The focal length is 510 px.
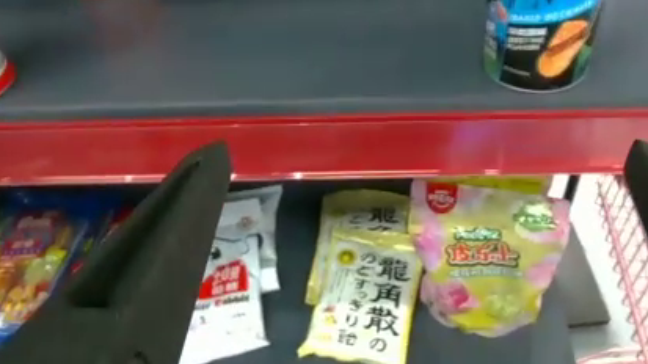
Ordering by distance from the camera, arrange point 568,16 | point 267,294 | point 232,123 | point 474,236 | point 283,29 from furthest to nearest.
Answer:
point 267,294 → point 474,236 → point 283,29 → point 232,123 → point 568,16

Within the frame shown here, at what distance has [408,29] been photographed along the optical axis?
1.198 feet

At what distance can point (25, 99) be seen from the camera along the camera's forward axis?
0.35 meters

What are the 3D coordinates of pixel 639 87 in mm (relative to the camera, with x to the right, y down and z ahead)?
(195, -59, 297)

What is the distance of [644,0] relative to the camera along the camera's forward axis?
36.4cm

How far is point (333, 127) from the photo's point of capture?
0.31 meters

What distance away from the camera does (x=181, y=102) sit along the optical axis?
327mm

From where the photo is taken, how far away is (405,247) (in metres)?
0.73

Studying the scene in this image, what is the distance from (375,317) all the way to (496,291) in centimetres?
16.2

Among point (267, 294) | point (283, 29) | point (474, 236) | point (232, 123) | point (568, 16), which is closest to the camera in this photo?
point (568, 16)

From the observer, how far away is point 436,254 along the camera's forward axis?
23.92 inches

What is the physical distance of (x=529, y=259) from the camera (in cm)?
58.2

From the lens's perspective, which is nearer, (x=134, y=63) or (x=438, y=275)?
(x=134, y=63)

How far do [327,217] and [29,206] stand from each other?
46.9cm

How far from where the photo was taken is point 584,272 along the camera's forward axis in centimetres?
101.5

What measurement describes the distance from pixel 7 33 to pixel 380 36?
0.29 m

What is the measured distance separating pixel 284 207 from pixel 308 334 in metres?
0.23

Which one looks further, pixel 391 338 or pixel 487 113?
pixel 391 338

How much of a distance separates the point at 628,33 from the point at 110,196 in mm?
768

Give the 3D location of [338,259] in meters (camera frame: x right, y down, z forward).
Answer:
(0.022, 0.110, 0.730)

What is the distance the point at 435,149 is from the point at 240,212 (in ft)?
1.63

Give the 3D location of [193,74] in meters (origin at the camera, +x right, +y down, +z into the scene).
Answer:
(-0.084, -0.071, 0.350)

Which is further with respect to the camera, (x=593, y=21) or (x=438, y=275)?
(x=438, y=275)
